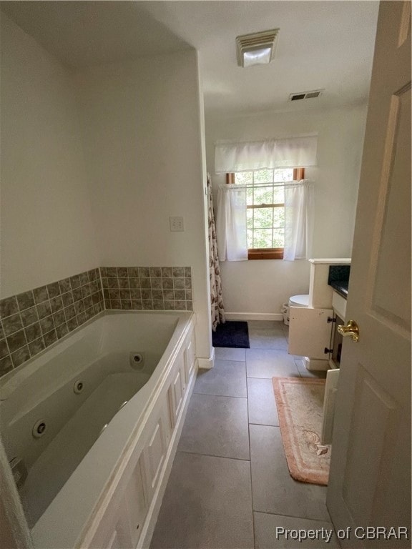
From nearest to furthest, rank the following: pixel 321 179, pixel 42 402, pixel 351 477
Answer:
pixel 351 477
pixel 42 402
pixel 321 179

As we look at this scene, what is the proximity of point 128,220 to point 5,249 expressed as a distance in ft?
2.68

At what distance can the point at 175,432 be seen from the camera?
49.5 inches

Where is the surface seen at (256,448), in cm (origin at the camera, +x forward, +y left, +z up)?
(126, -30, -104)

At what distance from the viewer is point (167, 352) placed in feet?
4.15

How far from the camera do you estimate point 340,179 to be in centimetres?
234

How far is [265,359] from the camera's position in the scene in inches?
80.9

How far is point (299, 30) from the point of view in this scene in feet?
4.11

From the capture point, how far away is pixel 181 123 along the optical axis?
1.51 metres

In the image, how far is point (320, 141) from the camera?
2285 mm

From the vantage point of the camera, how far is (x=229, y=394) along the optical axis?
5.40 feet

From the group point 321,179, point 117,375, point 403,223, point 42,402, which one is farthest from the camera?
point 321,179

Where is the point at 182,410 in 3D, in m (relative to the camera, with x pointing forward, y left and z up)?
(1.41, 0.16, -0.91)

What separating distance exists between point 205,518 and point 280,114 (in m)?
3.24

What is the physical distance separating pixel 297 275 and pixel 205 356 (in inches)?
60.7

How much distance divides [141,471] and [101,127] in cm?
209

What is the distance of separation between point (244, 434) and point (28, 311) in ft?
4.96

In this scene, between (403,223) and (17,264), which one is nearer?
(403,223)

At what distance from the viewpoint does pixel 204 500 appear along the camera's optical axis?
40.7 inches

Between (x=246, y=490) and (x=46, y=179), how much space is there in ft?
6.89

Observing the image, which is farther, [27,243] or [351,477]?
[27,243]

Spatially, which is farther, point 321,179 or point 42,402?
point 321,179

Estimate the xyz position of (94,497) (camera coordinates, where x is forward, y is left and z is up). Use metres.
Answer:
(0.61, 0.32, -0.64)
